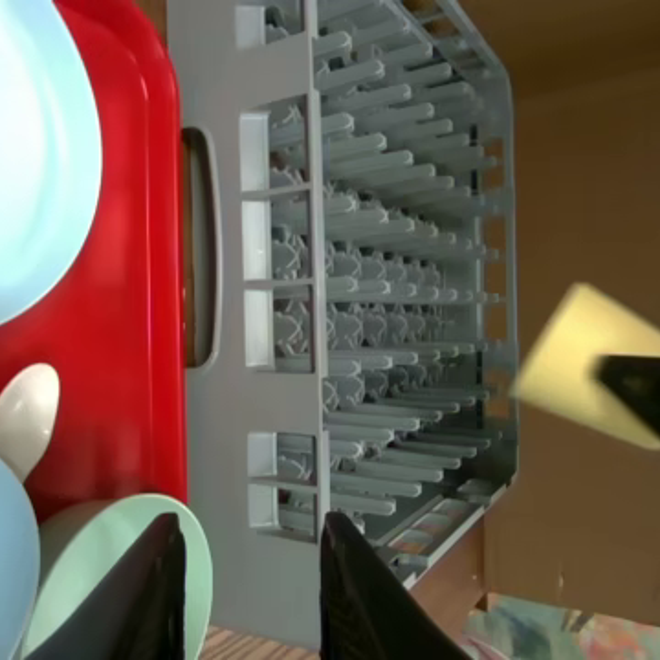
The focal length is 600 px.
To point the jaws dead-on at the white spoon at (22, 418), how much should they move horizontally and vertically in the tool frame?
0.109 m left and 0.086 m down
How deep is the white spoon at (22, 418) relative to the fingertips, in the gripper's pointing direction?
Around 0.160 m
